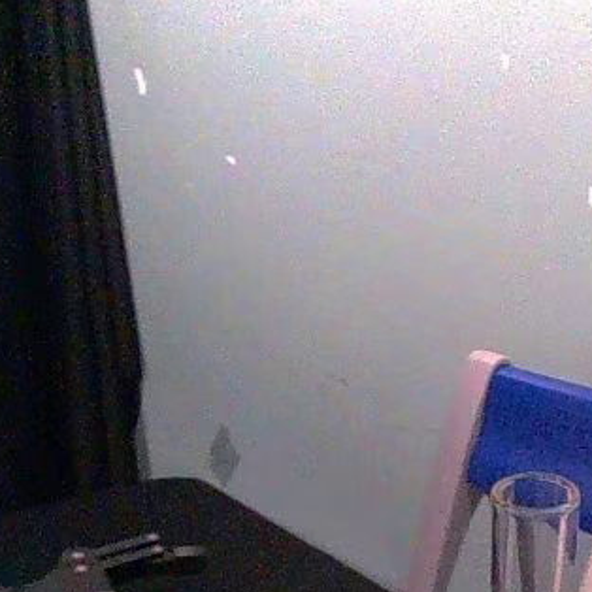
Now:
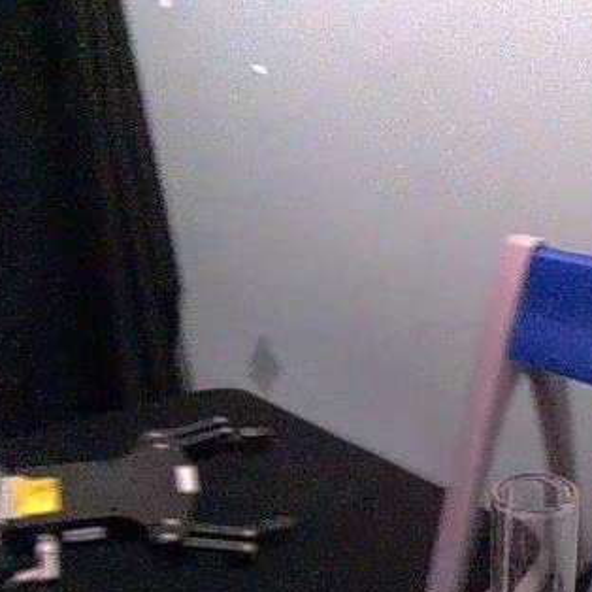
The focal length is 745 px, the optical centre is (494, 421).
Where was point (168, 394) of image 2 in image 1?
[122, 482]
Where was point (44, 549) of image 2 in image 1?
out of view
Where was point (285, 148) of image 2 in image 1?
[253, 239]
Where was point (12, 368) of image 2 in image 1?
out of view
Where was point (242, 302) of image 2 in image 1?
[202, 391]
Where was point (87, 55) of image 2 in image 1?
[61, 139]
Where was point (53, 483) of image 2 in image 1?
out of view
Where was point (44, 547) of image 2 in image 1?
out of view
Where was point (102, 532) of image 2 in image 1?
out of view
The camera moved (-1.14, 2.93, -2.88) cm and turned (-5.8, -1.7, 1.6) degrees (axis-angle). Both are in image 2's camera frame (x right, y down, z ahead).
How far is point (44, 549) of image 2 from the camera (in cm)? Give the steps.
Match in image 1: out of view, so can't triangulate
Estimated depth: about 38.9 cm
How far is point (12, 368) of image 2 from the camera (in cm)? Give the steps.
Match in image 1: out of view, so can't triangulate
Estimated depth: about 91.7 cm
